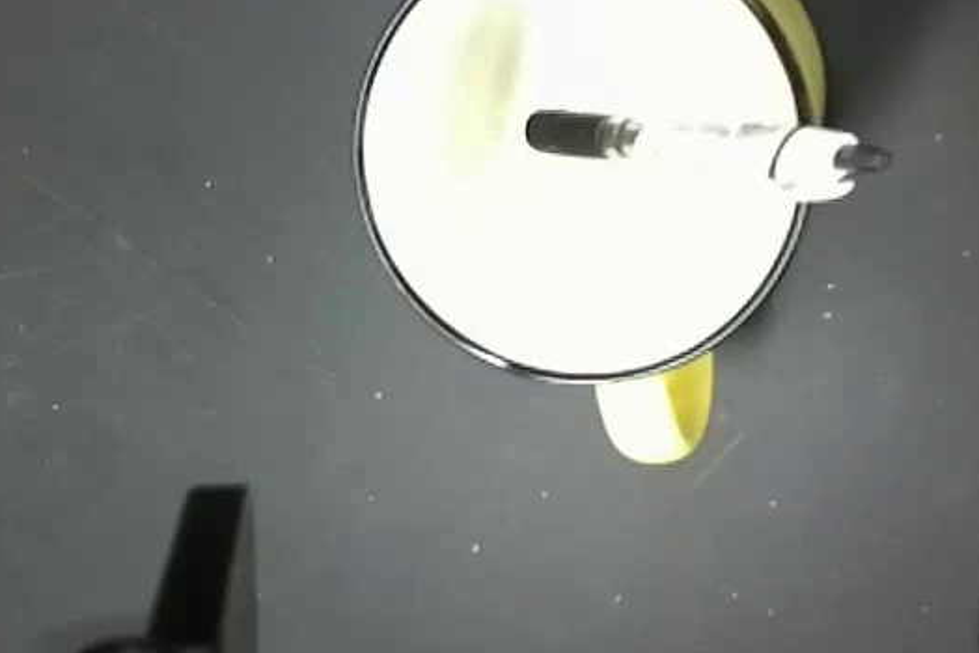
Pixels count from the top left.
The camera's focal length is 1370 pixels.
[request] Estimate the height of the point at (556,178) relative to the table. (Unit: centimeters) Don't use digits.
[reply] Four centimetres
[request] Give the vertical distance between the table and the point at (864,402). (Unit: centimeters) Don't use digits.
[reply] Zero centimetres
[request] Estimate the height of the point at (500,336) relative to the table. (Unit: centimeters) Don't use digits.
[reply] Nine centimetres
